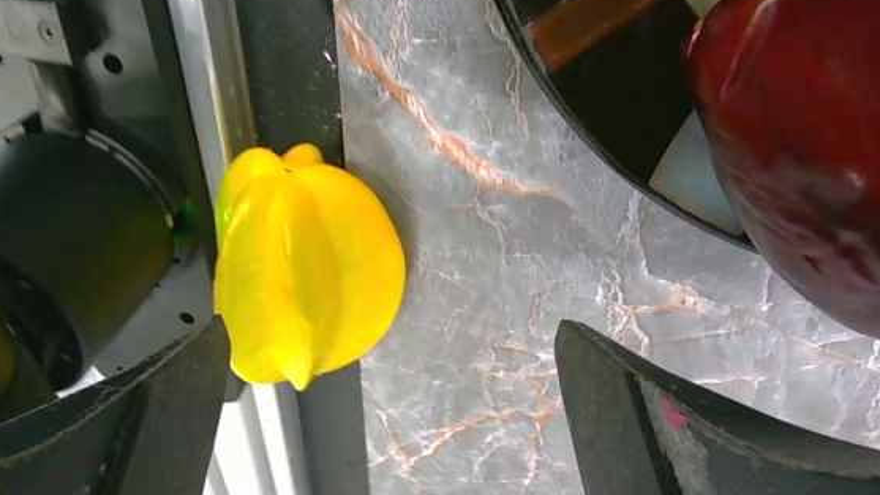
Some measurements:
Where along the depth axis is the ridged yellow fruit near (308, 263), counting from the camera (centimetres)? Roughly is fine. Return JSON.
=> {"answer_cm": 18}
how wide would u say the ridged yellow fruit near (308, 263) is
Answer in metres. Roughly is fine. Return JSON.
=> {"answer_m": 0.06}
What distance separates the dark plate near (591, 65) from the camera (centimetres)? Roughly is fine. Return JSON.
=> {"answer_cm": 13}
